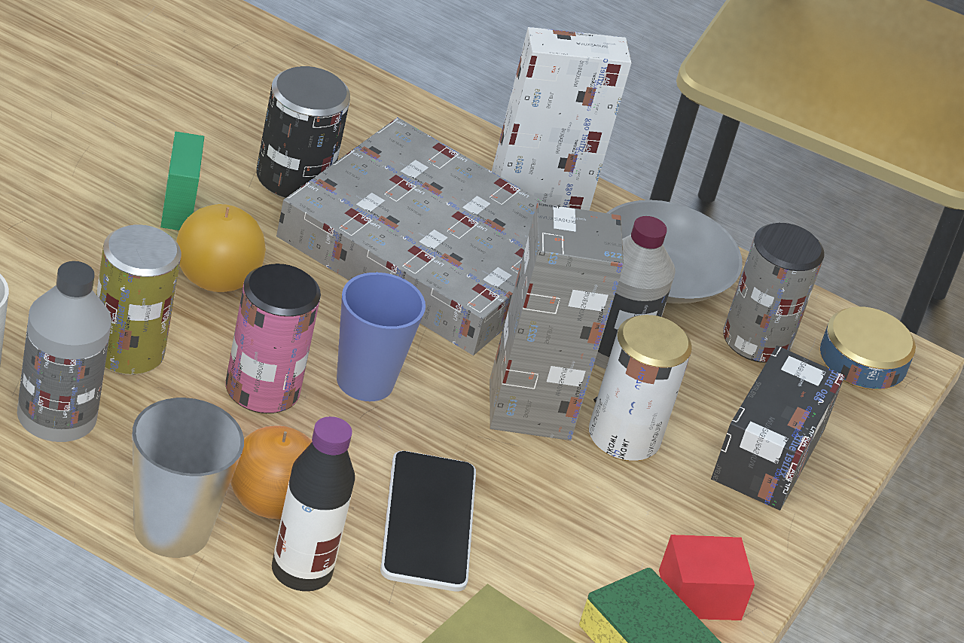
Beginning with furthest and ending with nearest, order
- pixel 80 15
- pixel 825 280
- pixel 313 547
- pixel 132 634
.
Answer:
1. pixel 825 280
2. pixel 132 634
3. pixel 80 15
4. pixel 313 547

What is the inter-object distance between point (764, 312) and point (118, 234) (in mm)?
602

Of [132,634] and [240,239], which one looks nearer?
[240,239]

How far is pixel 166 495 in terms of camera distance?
2.238m

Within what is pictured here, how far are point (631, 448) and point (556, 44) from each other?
1.303ft

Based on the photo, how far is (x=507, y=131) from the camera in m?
2.675

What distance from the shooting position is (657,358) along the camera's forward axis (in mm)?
2413

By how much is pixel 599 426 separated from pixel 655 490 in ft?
0.244

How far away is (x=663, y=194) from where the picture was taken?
12.677 ft

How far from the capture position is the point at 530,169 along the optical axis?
2.689 m

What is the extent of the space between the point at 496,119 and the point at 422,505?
2042 millimetres

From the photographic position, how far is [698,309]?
2667 millimetres

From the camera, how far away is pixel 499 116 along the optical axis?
172.43 inches

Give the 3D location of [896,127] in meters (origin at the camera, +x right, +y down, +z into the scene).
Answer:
(0.552, -0.258, 3.754)

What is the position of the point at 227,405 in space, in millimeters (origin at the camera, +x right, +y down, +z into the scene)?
(-220, 73, 2443)

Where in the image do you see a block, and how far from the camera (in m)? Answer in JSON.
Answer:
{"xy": [709, 575], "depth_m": 2.339}

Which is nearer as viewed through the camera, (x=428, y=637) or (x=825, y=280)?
(x=428, y=637)

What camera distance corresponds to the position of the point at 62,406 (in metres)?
2.343
